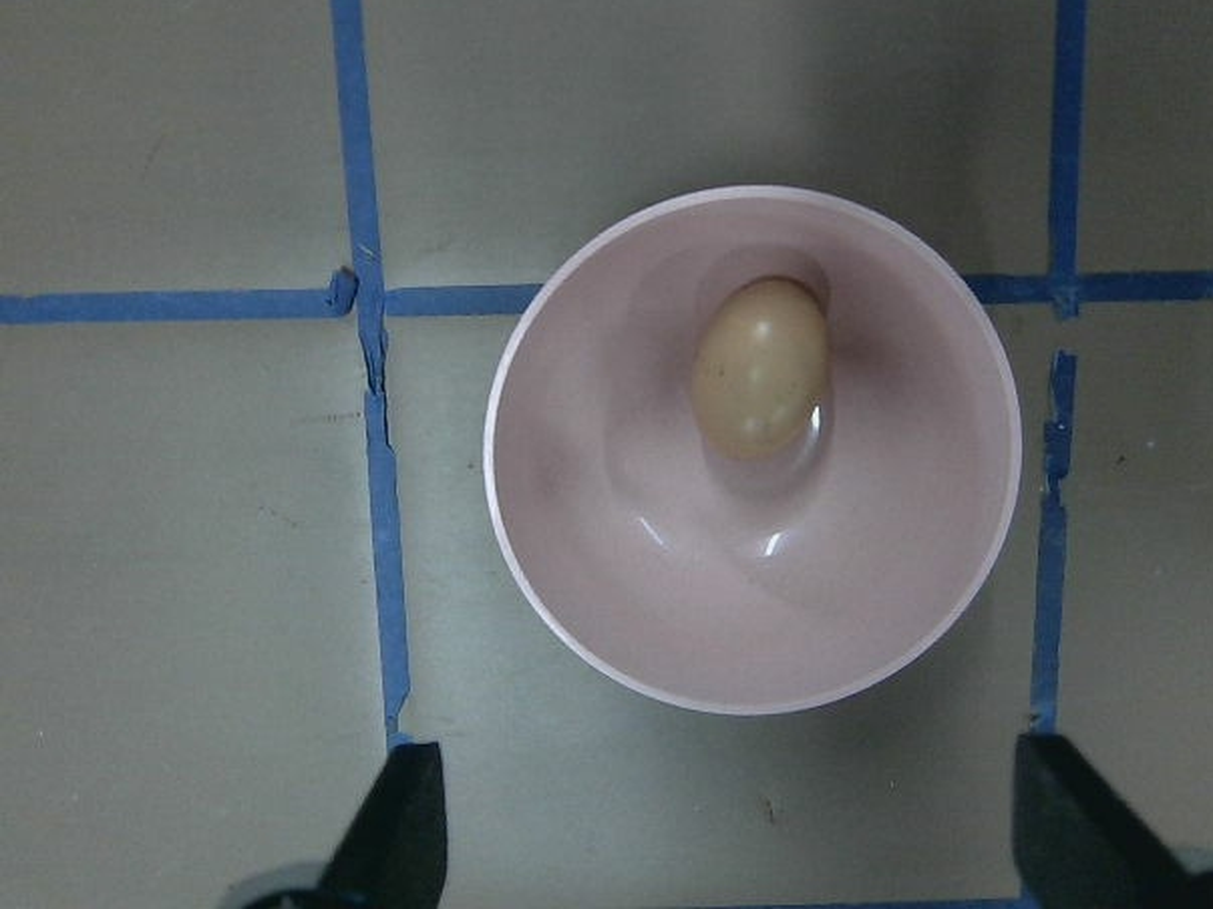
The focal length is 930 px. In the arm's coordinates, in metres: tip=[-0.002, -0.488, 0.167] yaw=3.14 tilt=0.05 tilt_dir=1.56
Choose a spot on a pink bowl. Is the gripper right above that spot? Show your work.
Pink bowl: pixel (721, 586)
Where the gripper would land: (685, 523)
Error right in the image ≈ 0.011 m
Error up in the image ≈ -0.020 m
Image right, in the arm's axes = (cos(yaw), sin(yaw)) = (cos(3.14), sin(3.14)) = (-1.000, 0.002)
Image up, in the arm's axes = (-sin(yaw), cos(yaw)) = (-0.002, -1.000)
Move = error right * image right + error up * image up = 0.011 * (-1.000, 0.002) + (-0.020) * (-0.002, -1.000) = (-0.011, 0.020) m
Goal = tip + move = (-0.002, -0.488) + (-0.011, 0.020) = (-0.013, -0.468) m
Length of the move = sqrt((-0.011)^2 + 0.020^2) = 0.023 m
Lined up (within 0.02 m)? 0.023 >= 0.02, so no
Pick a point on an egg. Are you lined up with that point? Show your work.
Egg: pixel (757, 387)
Where the gripper would land: (685, 523)
Error right in the image ≈ 0.021 m
Error up in the image ≈ 0.050 m
Image right, in the arm's axes = (cos(yaw), sin(yaw)) = (cos(3.14), sin(3.14)) = (-1.000, 0.002)
Image up, in the arm's axes = (-sin(yaw), cos(yaw)) = (-0.002, -1.000)
Move = error right * image right + error up * image up = 0.021 * (-1.000, 0.002) + 0.050 * (-0.002, -1.000) = (-0.021, -0.050) m
Goal = tip + move = (-0.002, -0.488) + (-0.021, -0.050) = (-0.023, -0.538) m
Length of the move = sqrt((-0.021)^2 + (-0.050)^2) = 0.054 m
Lined up (within 0.02 m)? 0.054 >= 0.02, so no
